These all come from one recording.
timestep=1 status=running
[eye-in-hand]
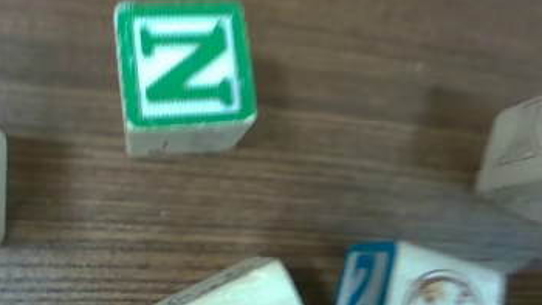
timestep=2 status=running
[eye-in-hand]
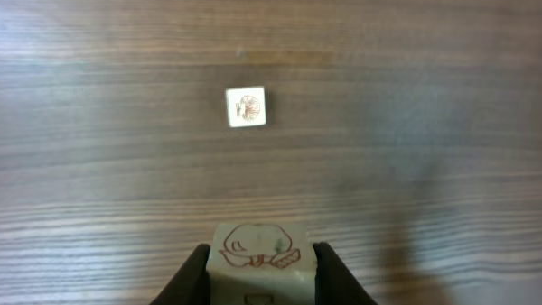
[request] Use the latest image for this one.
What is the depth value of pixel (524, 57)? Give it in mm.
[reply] The camera is 315 mm from pixel (524, 57).
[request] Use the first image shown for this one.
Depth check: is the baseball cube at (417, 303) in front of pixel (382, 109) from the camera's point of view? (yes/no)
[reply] yes
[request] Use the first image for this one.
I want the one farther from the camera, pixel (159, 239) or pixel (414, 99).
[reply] Pixel (414, 99) is further.
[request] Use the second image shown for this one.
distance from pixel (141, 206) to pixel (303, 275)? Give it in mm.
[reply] 229 mm or so.
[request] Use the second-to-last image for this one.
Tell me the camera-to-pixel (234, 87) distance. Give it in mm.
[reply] Around 118 mm.
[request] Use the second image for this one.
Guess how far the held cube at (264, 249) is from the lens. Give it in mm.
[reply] It's 86 mm away.
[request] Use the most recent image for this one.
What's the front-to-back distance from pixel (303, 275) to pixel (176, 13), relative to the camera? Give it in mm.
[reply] It's 164 mm farther away.
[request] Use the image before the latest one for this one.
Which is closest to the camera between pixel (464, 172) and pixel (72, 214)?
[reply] Should be pixel (72, 214).
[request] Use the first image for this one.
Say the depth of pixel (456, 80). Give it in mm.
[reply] Roughly 173 mm from the viewpoint.
